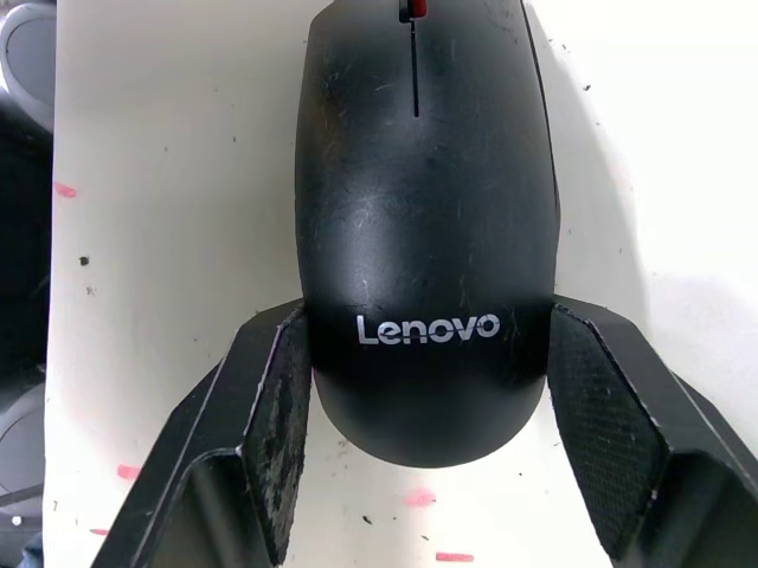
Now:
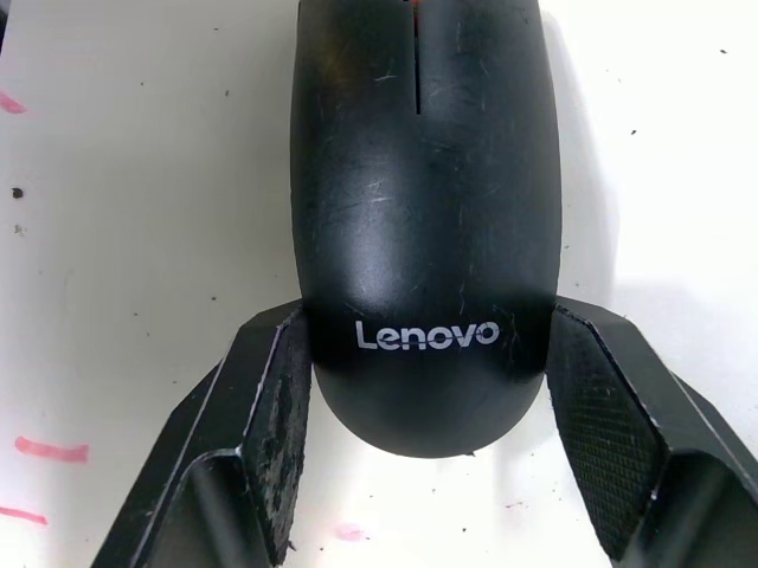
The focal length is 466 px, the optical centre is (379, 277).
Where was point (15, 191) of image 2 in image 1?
[82, 259]
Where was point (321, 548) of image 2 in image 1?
[394, 517]
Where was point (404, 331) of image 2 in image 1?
moved
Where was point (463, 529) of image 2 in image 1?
[519, 474]
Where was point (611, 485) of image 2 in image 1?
on the gripper
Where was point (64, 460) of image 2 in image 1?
hidden
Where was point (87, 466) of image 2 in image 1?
hidden
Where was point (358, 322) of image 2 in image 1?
moved
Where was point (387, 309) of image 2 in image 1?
moved
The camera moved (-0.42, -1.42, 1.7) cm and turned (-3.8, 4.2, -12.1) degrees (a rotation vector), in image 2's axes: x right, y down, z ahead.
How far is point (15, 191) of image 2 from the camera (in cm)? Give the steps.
In image 1: (82, 259)
Lens distortion: small
Corrected for the turn = (82, 259) rotated by (3.8, -4.2, 12.1) degrees = (43, 157)
Parallax in y = 157 - 191 = -34 px
Pixels from centre = 157 - 277 = -120 px
Depth = (focal length * move down - pixels from centre * move ahead) / parallax = (466 * (-1.42) - (-120) * 1.7) / (-34) = (-661.72 - (-204)) / (-34) = -457.72 / (-34) = 13.5 cm
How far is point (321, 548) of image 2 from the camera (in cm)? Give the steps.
In image 1: (394, 517)
Lens distortion: small
Corrected for the turn = (394, 517) rotated by (3.8, -4.2, 12.1) degrees = (314, 475)
Parallax in y = 475 - 548 = -73 px
Pixels from centre = 475 - 277 = 198 px
Depth = (focal length * move down - pixels from centre * move ahead) / parallax = (466 * (-1.42) - 198 * 1.7) / (-73) = (-661.72 - 336.6) / (-73) = -998.32 / (-73) = 13.7 cm
